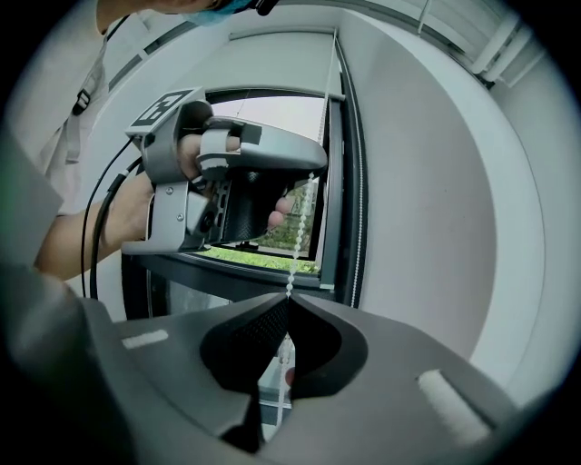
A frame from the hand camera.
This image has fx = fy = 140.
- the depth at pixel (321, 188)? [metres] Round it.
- 0.55 m
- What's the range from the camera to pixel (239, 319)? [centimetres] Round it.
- 6 cm
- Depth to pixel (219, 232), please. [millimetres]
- 123 mm
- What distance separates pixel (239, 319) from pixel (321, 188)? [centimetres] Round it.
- 56 cm
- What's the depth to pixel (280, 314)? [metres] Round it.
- 0.09 m
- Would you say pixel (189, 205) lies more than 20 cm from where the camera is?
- No
